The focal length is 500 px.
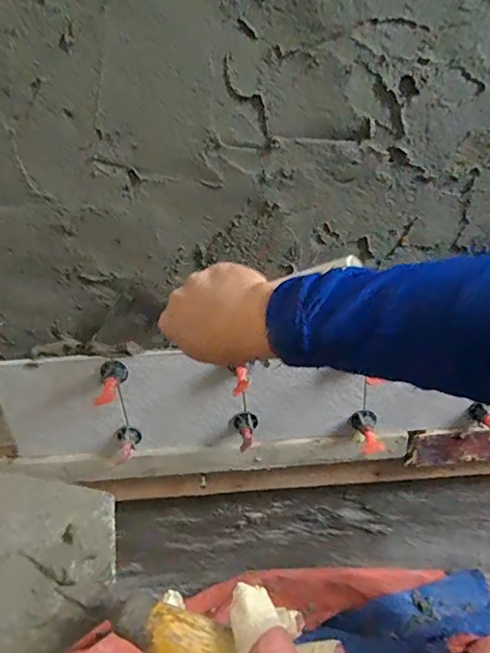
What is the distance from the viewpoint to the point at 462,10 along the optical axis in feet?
1.428

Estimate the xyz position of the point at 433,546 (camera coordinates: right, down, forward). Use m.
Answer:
(0.316, 0.369, 0.838)

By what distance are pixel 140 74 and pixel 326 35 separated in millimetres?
170

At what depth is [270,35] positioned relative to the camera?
441 millimetres

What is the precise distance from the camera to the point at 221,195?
1.663 ft

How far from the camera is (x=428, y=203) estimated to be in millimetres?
520

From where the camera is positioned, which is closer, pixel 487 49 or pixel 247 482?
pixel 487 49

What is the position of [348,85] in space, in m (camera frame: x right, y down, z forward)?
(0.096, -0.222, 0.461)

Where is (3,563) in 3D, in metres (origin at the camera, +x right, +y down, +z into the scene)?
(-0.136, 0.134, 0.282)

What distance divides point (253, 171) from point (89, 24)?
190 mm

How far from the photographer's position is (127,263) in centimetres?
54.0

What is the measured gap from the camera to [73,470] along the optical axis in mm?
663

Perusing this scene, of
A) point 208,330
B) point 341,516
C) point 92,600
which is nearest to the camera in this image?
point 92,600

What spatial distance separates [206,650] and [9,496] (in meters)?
0.147

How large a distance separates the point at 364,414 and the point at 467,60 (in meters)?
0.400

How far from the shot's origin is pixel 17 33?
43.3 centimetres

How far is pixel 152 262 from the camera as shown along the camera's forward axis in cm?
53.9

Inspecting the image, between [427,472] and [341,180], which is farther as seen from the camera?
[427,472]

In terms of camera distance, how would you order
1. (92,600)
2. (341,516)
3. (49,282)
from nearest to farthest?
(92,600), (49,282), (341,516)

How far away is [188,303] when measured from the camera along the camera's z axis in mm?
423

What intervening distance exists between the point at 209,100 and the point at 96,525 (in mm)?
374

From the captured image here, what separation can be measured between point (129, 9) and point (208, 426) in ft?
1.502

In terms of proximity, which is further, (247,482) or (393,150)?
(247,482)
